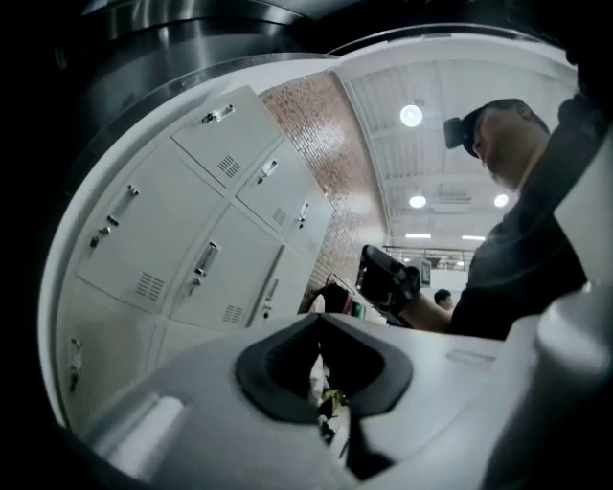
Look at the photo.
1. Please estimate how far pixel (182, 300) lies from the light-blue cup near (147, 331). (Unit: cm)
I can't find the light-blue cup in this picture.
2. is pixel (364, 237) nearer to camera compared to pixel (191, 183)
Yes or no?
No
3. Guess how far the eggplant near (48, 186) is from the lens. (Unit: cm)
I don't see any eggplant in this image.
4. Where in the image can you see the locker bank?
(192, 231)
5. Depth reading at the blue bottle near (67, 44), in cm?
I don't see any blue bottle in this image.
